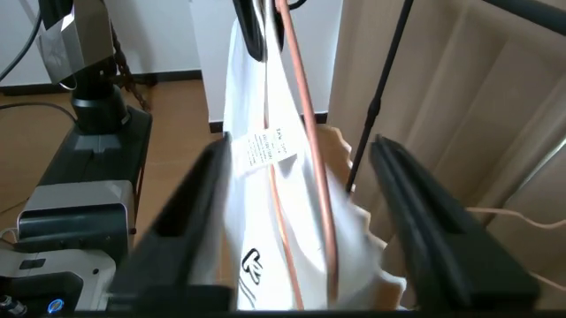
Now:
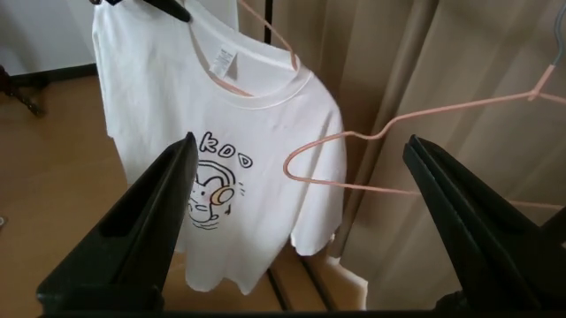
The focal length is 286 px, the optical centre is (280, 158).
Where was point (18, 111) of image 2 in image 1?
[131, 105]
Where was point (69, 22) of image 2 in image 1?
[184, 33]
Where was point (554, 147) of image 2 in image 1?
out of view
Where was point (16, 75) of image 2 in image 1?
[135, 74]
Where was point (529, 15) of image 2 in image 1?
out of view
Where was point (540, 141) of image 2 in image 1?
out of view
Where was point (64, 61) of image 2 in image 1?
[173, 65]
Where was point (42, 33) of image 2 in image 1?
[162, 41]
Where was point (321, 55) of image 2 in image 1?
[431, 102]
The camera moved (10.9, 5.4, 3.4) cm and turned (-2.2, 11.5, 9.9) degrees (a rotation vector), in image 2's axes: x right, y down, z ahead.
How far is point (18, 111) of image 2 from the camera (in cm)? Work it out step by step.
In image 1: (131, 105)
Lens distortion: too large to triangulate
Depth by eye ≈ 172.8 cm
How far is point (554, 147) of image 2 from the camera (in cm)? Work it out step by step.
In image 1: out of view, so can't triangulate
Depth by eye ≈ 42.9 cm
